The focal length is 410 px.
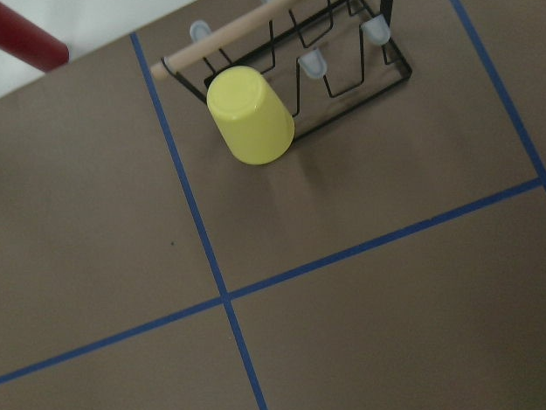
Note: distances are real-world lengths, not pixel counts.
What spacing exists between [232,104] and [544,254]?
383 mm

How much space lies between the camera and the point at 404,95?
496 mm

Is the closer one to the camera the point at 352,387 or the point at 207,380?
the point at 352,387

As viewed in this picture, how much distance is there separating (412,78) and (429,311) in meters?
0.28

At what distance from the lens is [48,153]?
1.914 feet

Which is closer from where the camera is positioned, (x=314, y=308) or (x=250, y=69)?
(x=250, y=69)

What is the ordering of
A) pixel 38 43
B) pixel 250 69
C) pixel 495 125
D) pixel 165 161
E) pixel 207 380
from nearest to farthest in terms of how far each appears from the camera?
pixel 250 69
pixel 495 125
pixel 207 380
pixel 165 161
pixel 38 43

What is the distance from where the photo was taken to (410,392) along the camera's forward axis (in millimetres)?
469

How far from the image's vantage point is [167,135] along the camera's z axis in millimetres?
551

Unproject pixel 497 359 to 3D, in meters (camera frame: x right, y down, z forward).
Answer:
(0.253, 0.175, 0.455)

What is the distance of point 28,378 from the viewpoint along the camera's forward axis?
56.0 cm

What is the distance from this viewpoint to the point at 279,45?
53.1 cm

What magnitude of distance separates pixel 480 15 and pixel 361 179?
24.4 centimetres

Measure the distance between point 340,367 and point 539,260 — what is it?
0.849ft

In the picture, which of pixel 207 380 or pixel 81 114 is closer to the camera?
pixel 207 380

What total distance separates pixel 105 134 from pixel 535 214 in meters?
0.56

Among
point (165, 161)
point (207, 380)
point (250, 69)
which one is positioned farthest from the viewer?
point (165, 161)

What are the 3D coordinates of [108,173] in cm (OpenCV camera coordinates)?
(-22.7, -4.4, 56.3)

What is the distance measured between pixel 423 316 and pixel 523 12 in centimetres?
37.9

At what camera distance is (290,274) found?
50.5 cm

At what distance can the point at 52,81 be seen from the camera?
0.59 m

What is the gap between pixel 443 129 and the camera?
48.4cm

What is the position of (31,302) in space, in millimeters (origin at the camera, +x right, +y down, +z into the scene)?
(-338, 137, 569)
